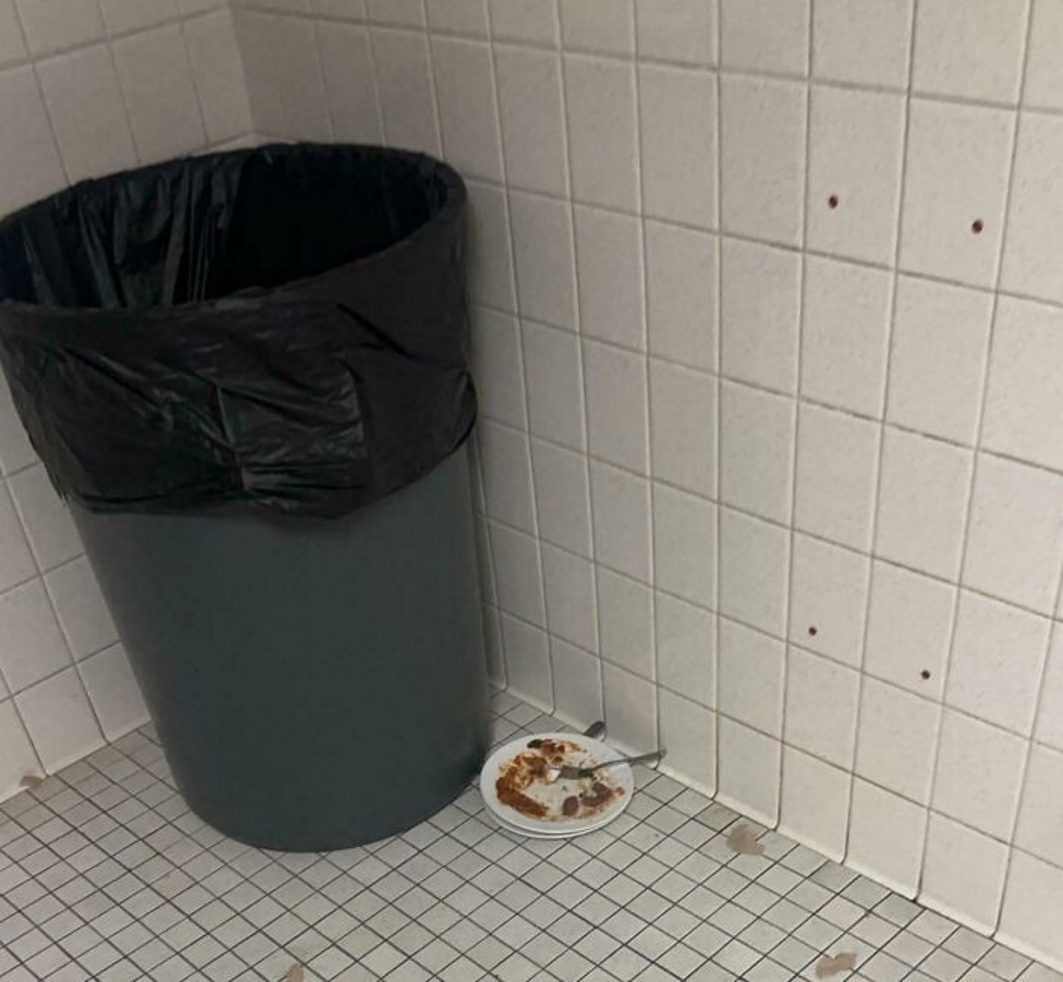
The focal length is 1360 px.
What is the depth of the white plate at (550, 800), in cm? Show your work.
Edges: (478, 785), (634, 785)
True size ≈ 17.2 cm
Apparent size = 634 - 478 = 156 px
Distance from the camera = focal length · true size / apparent size = 1360 · 17.2 / 156 = 149.9 cm
